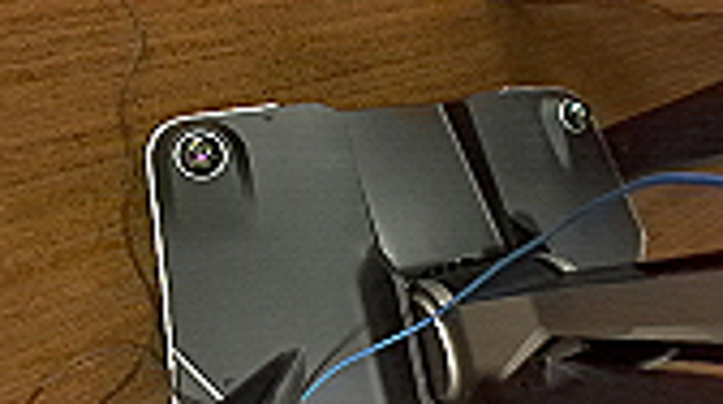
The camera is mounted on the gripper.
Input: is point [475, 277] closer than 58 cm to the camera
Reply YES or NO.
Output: YES.
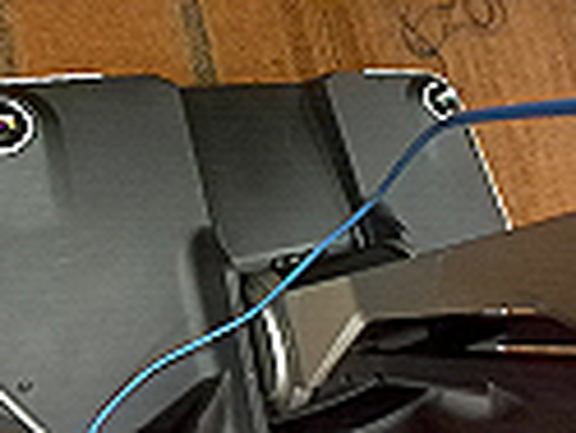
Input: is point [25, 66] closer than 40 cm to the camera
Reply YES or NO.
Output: NO.
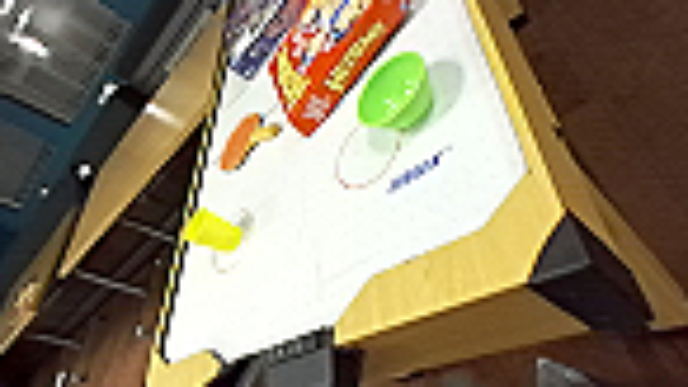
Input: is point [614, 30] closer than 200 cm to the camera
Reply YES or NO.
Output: YES.
